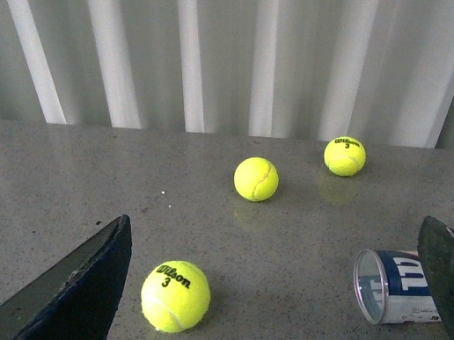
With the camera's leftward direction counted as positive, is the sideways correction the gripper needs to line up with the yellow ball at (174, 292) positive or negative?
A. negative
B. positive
B.
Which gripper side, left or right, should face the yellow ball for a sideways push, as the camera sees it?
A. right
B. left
B.
